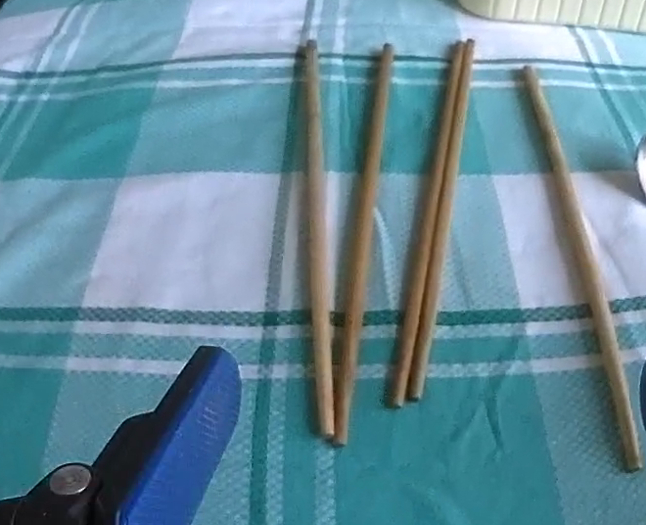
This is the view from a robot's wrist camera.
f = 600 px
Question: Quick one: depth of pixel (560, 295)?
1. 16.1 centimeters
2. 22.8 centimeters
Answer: 2.

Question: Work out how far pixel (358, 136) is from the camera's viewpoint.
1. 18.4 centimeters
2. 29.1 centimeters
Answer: 2.

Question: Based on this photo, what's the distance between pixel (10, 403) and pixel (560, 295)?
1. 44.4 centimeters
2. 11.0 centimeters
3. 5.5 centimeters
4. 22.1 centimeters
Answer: 4.

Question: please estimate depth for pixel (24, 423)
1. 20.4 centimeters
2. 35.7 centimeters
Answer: 1.

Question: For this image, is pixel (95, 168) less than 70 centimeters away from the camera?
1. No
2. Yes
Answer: 2.

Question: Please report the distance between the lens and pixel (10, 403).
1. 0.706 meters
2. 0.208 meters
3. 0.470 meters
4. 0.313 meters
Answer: 2.

